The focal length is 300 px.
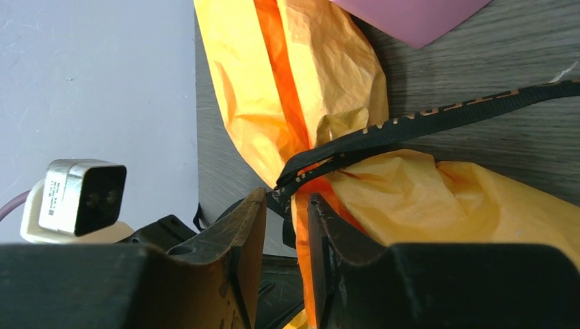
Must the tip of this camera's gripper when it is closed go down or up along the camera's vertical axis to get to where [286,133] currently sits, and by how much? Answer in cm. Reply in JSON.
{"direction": "up", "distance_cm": 3.5}

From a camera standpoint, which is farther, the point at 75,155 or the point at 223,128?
the point at 75,155

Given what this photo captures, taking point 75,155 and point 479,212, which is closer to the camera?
point 479,212

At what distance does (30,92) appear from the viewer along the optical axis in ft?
1.338

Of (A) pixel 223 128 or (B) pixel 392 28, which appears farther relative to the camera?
(A) pixel 223 128

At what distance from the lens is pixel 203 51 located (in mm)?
417

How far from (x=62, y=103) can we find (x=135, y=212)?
0.202m

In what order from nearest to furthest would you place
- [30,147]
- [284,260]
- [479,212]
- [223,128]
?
[479,212]
[284,260]
[223,128]
[30,147]

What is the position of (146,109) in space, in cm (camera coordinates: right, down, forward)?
(-24.5, -9.4, 49.6)

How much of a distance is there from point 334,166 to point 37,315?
0.127 meters

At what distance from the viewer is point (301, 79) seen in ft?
0.474

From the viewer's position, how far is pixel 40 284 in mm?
32

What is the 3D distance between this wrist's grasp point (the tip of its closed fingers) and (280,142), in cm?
3.5

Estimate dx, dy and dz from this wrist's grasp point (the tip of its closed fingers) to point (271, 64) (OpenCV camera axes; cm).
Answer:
(-0.7, -7.1, 0.8)

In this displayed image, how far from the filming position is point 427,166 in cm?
13.3

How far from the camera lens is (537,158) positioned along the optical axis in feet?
0.393

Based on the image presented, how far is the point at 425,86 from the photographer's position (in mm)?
157

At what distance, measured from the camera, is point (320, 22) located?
14.3cm

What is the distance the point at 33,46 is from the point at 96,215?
37.1cm

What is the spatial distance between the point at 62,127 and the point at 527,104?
539 millimetres

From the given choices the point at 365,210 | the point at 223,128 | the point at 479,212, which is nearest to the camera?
the point at 479,212

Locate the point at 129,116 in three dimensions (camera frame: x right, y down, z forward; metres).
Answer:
(-0.266, -0.079, 0.483)

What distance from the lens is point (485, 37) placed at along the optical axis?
0.132 metres

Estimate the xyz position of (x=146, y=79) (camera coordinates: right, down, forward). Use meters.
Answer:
(-0.242, -0.142, 0.490)

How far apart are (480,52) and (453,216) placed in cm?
7.8

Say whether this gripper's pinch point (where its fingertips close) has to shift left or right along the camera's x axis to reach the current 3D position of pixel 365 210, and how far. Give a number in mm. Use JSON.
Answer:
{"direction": "right", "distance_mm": 37}

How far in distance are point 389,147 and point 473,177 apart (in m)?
0.047
